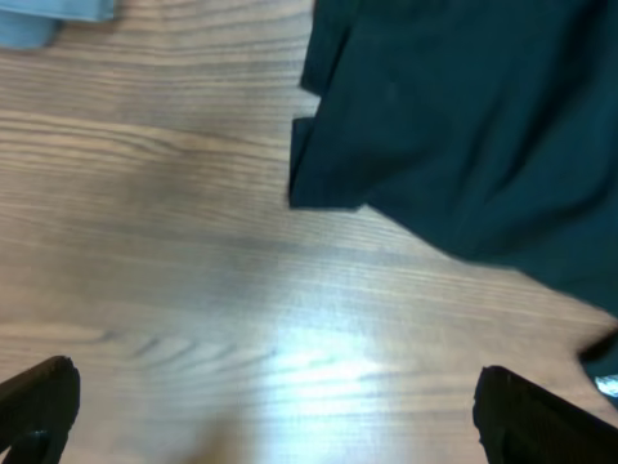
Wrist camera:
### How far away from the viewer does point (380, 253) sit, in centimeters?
~31.7 centimeters.

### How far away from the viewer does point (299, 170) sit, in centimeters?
~29.7 centimeters.

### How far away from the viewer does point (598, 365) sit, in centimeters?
~33.3 centimeters.

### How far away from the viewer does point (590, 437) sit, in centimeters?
~6.5 centimeters.

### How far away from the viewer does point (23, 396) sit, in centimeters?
~7.2 centimeters.

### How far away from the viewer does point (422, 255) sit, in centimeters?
~31.9 centimeters.

